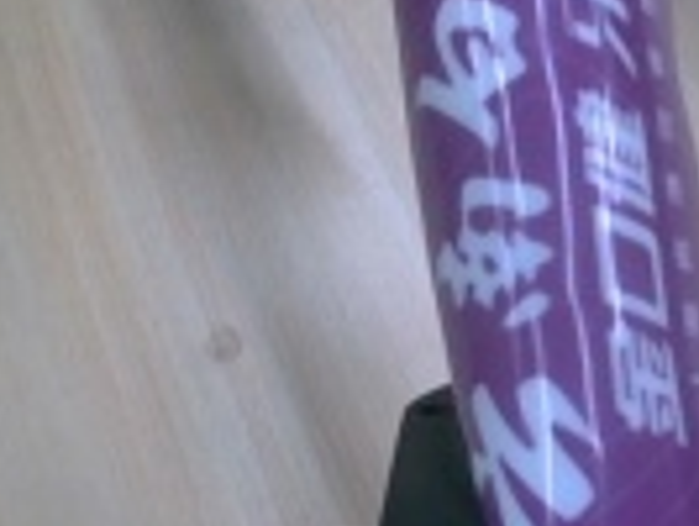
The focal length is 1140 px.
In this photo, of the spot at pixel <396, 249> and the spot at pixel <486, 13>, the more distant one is the spot at pixel <396, 249>.
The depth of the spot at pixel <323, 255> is 20.3 cm.
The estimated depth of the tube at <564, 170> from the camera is 7.8 cm.
